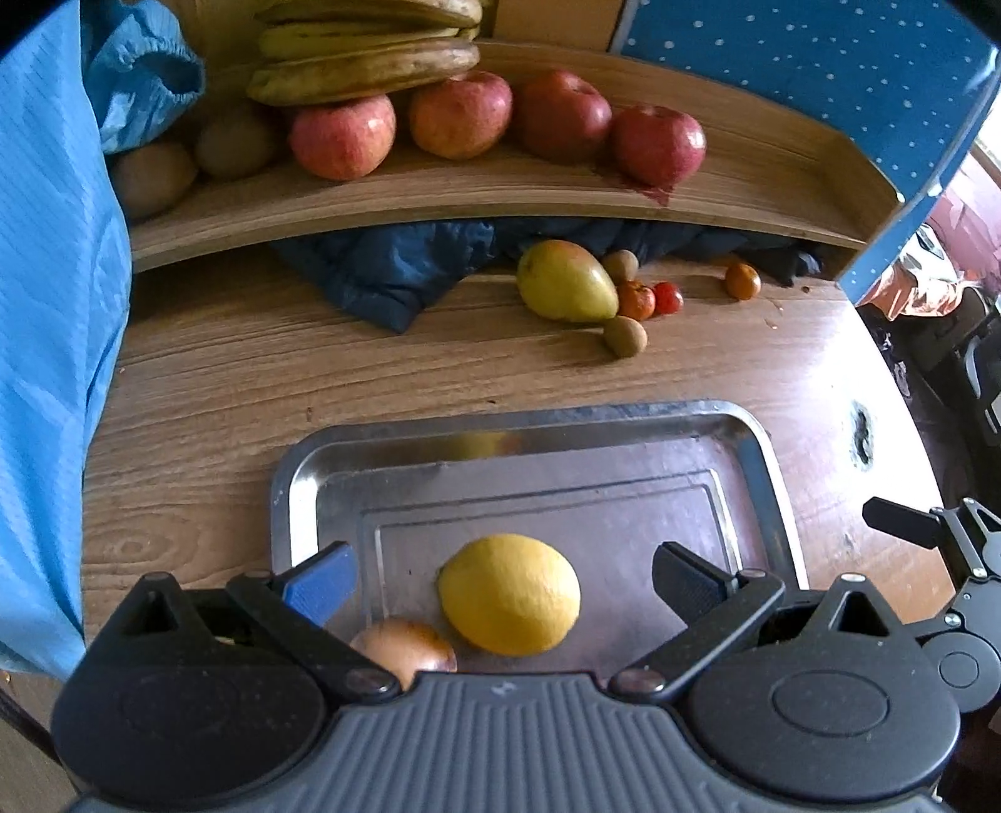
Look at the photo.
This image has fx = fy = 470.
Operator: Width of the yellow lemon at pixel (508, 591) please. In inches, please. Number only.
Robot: 2.5
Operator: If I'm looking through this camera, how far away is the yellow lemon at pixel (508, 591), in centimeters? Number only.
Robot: 18.2
